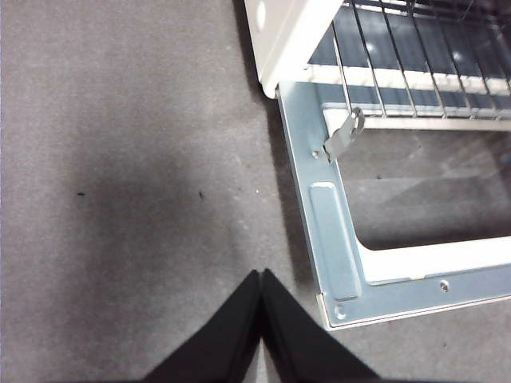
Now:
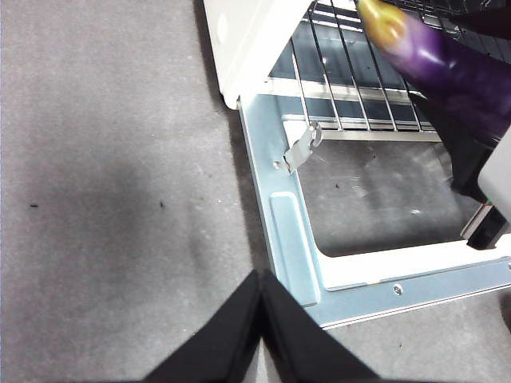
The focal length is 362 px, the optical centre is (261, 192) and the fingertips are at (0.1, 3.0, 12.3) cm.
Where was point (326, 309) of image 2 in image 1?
[368, 304]
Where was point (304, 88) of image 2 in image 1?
[346, 75]
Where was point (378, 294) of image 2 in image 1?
[422, 290]
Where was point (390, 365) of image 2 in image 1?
[434, 365]
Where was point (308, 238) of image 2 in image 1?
[349, 230]
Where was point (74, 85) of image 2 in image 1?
[118, 78]
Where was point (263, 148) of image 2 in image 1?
[302, 137]
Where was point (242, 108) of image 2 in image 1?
[280, 96]
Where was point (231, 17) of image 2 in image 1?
[270, 4]
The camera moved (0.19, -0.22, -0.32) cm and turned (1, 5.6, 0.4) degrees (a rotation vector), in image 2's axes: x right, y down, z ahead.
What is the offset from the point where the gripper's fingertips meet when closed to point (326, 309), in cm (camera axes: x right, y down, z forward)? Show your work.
In image 1: (368, 304)
Lens distortion: small
Corrected for the turn = (368, 304) rotated by (-1, -5.6, -0.4) degrees = (332, 308)
Shift in x = 332 - 326 = 6 px, too small to triangulate
Depth ≈ 21.5 cm
Right of the camera = (x - centre x) × depth / focal length = (326 - 261) × 21.5 / 362 = 3.9 cm
Down from the camera = (y - centre y) × depth / focal length = (309 - 192) × 21.5 / 362 = 6.9 cm
From the fingertips = (right, down, depth) - fingertips = (3.9, 6.9, 21.5) - (0.1, 3.0, 12.3) = (3.8, 3.9, 9.2) cm
Between the fingers? no
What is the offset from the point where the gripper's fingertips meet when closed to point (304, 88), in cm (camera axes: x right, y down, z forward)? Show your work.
In image 1: (346, 75)
Lens distortion: small
Corrected for the turn = (346, 75) rotated by (-1, -5.6, -0.4) degrees = (308, 83)
Shift in y = 83 - 88 = -5 px, too small to triangulate
Depth ≈ 27.8 cm
Right of the camera = (x - centre x) × depth / focal length = (304 - 261) × 27.8 / 362 = 3.3 cm
Down from the camera = (y - centre y) × depth / focal length = (88 - 192) × 27.8 / 362 = -8.0 cm
From the fingertips = (right, down, depth) - fingertips = (3.3, -8.0, 27.8) - (0.1, 3.0, 12.3) = (3.2, -11.0, 15.5) cm
Between the fingers? no
